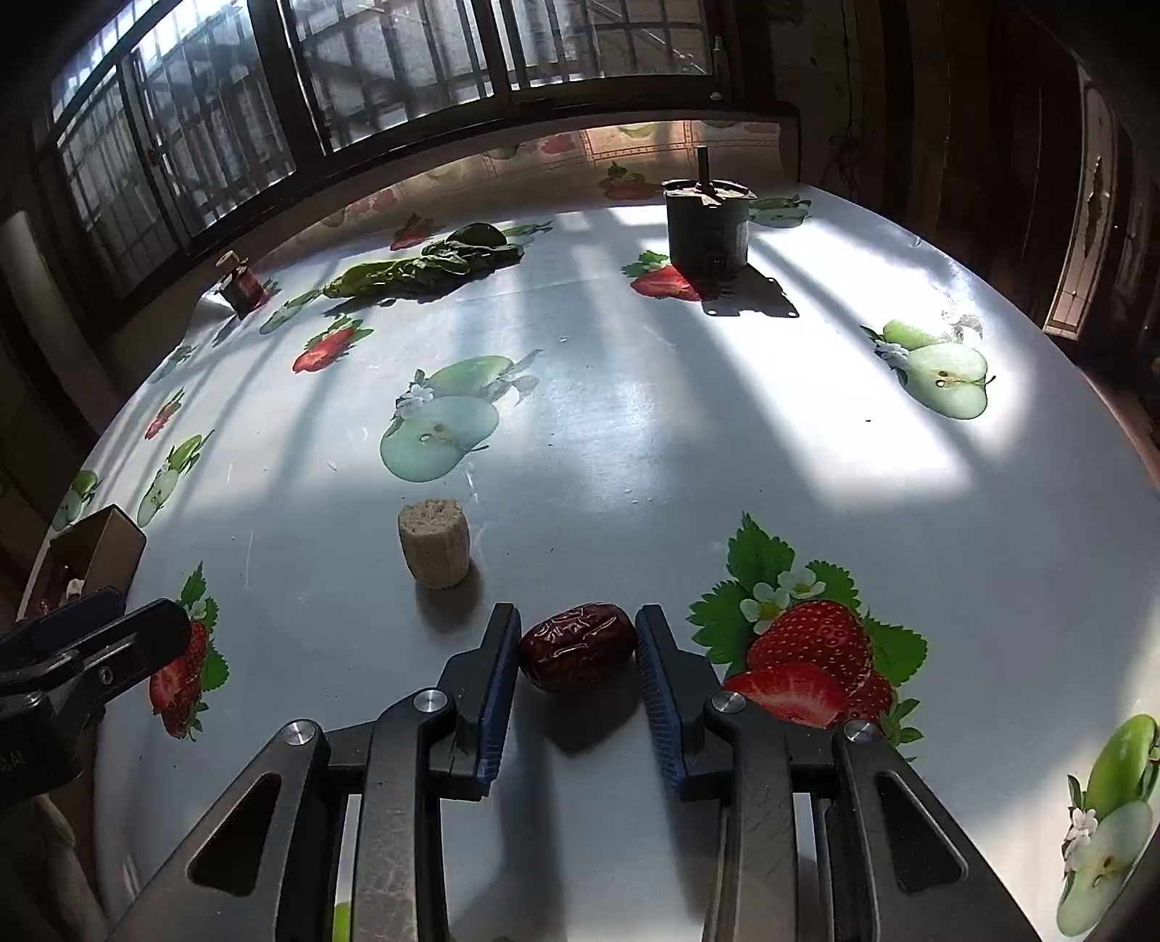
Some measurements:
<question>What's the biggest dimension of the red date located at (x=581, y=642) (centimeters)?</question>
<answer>It's 3.1 cm long.</answer>
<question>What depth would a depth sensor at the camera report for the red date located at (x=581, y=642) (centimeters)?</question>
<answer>10.8 cm.</answer>
